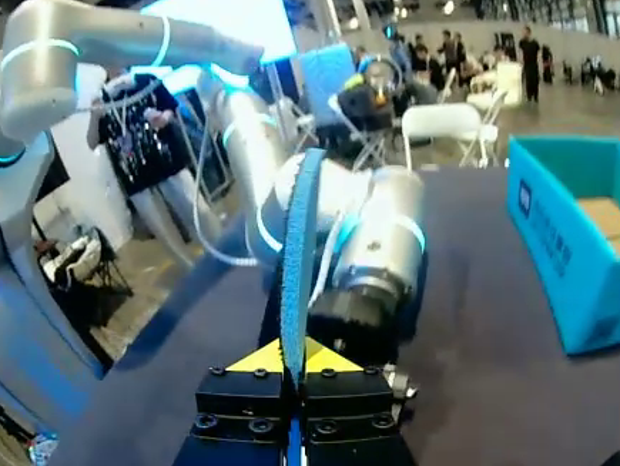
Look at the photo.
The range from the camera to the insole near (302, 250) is 0.3 feet.
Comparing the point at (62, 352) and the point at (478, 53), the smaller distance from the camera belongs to the point at (62, 352).
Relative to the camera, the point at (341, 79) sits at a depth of 9.0 feet.
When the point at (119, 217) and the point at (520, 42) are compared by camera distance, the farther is the point at (520, 42).
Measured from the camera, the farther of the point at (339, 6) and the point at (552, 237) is the point at (339, 6).
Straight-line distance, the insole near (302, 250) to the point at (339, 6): 22.5 feet.
